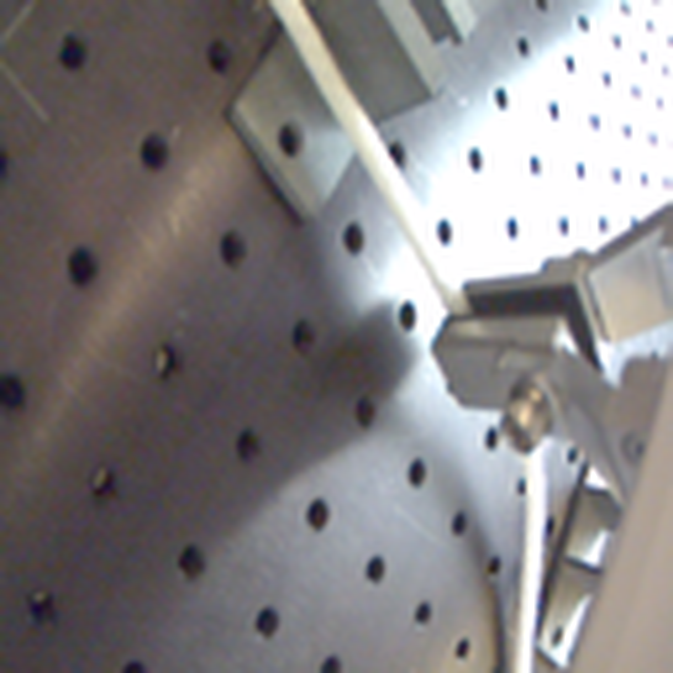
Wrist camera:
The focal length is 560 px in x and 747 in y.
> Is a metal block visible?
Yes.
